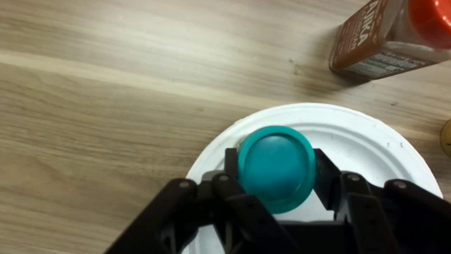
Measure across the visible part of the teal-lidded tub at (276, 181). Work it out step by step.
Physical span ~ 5.1 cm
Edges: (276, 125), (276, 213)
Apparent span = 213 - 125 = 88 px
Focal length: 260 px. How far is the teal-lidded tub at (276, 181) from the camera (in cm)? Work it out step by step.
Depth = focal length * physical span / apparent span = 260 * 5.1 / 88 = 15.1 cm
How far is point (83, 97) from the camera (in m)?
0.221
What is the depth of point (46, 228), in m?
0.224
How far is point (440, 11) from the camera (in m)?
0.115
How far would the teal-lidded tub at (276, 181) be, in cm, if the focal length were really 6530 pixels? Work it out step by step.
Depth = focal length * physical span / apparent span = 6530 * 5.1 / 88 = 378.4 cm
